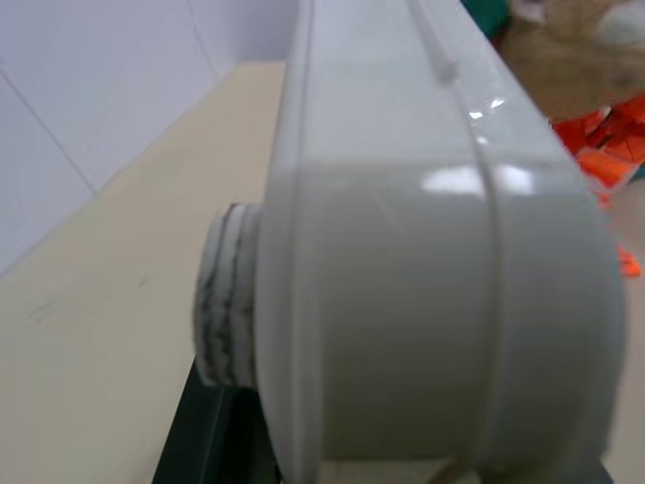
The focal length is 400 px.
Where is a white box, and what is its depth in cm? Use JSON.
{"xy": [423, 252], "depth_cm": 5.8}
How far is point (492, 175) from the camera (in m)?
0.058
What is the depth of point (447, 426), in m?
0.063
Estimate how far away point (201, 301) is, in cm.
6.3
